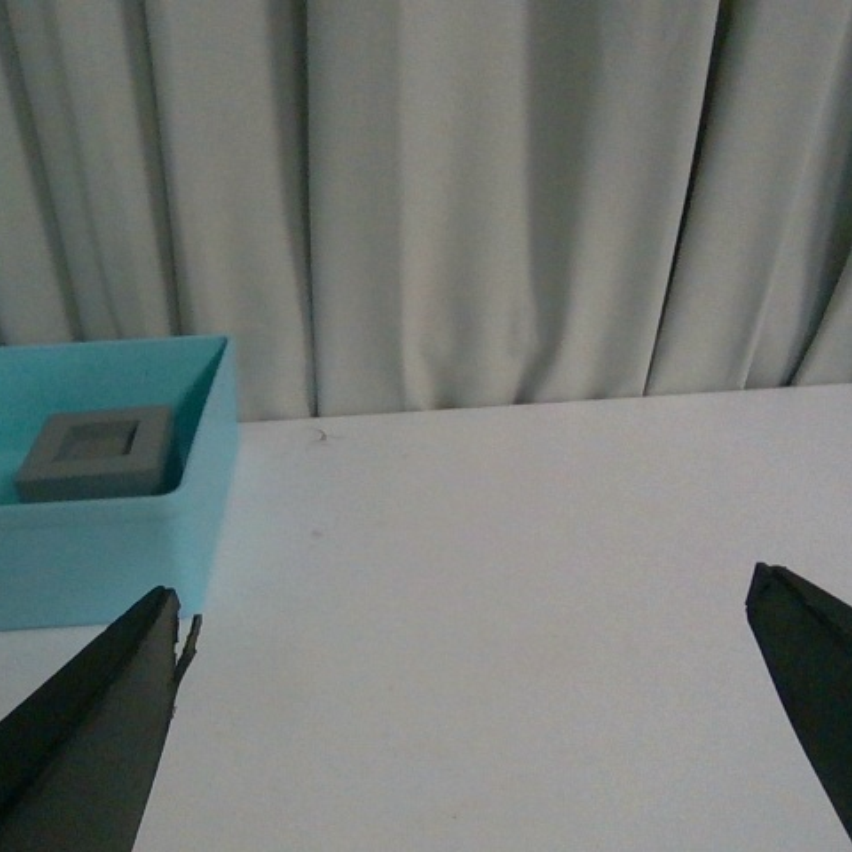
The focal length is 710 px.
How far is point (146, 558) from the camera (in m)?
0.42
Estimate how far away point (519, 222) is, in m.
0.60
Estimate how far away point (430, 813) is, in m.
0.34
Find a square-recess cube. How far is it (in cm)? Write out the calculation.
Position in the image: (87, 453)
Endpoints: (26, 458), (169, 449)
Size in the image = sqrt((169 - 26)**2 + (458 - 449)**2) = 143 px
True size ~ 9.4 cm
Distance = focal length * true size / size in the image = 710 * 9.4 / 143 = 46.7 cm
